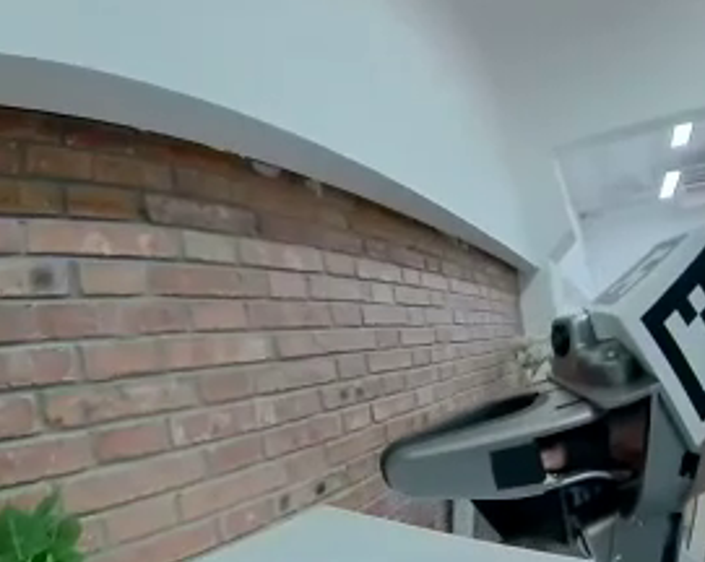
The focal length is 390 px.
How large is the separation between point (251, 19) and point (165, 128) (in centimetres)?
30.3

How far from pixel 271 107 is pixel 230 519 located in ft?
2.315

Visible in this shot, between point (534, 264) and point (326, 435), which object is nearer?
point (326, 435)

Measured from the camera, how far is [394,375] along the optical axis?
1094 mm

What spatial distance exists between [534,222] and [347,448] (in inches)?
88.87

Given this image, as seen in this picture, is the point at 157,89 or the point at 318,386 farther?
the point at 318,386

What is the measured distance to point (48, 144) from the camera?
0.458m

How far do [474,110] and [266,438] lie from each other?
191.1 cm

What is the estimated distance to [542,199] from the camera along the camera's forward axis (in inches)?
104.74

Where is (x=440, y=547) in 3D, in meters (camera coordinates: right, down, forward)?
(0.166, 0.400, 0.549)

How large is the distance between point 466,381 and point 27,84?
5.238 ft

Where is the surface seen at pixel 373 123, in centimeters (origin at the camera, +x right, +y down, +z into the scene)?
(6.0, -37.3, 98.0)

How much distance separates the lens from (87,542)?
1.147ft

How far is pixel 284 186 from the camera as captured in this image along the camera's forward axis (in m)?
0.874

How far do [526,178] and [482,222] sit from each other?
4.584 ft

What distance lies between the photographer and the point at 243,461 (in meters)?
0.606

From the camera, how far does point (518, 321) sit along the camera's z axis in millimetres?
2527

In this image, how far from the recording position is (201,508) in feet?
1.684

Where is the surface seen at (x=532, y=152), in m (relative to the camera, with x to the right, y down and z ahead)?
(1.207, -0.867, 2.756)

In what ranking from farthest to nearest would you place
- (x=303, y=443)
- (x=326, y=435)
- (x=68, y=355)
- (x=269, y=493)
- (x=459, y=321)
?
(x=459, y=321)
(x=326, y=435)
(x=303, y=443)
(x=269, y=493)
(x=68, y=355)

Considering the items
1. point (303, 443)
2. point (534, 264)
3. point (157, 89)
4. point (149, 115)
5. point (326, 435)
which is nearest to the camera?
point (157, 89)

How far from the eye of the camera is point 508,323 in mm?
2284

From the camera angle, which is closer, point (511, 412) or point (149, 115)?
point (511, 412)
